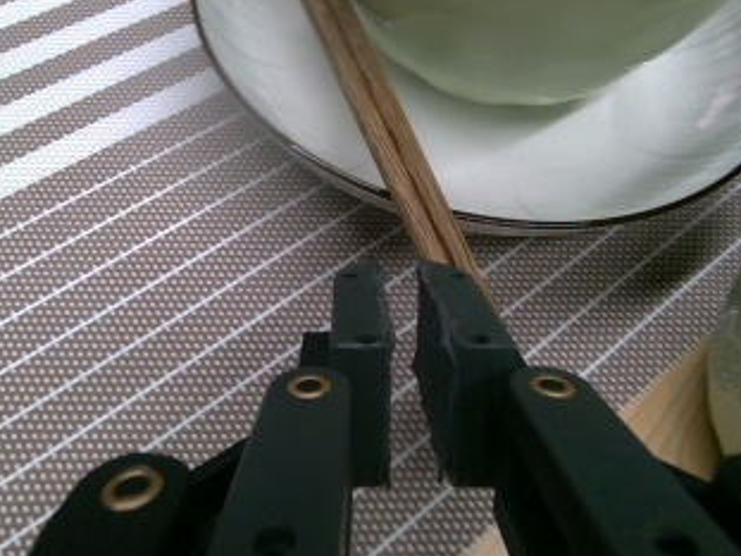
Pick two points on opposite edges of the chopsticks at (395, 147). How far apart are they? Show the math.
Actual size ≈ 1.1 cm
Edges: (373, 158), (414, 139)
Size in the image = √((414 - 373)² + (158 - 139)²) = 45 px
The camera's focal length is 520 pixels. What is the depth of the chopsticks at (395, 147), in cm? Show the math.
Distance from the camera = focal length · actual size / size in the image = 520 · 1.1 / 45 = 12.7 cm
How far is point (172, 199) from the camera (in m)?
0.156
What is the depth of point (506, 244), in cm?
15.4
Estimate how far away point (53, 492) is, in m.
0.122
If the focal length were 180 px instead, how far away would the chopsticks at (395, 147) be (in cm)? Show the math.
Distance from the camera = focal length · actual size / size in the image = 180 · 1.1 / 45 = 4.4 cm
